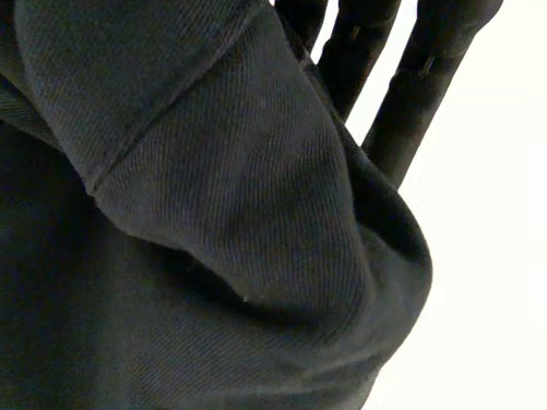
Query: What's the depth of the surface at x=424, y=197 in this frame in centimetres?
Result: 59.5 centimeters.
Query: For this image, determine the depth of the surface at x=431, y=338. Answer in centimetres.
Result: 49.6 centimeters.
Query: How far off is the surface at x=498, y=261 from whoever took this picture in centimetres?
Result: 56.0 centimeters.
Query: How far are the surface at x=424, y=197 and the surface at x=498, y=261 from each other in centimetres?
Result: 11.8 centimeters.
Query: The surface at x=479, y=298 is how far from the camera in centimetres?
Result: 53.0 centimeters.
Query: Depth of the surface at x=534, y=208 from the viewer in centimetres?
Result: 61.2 centimeters.
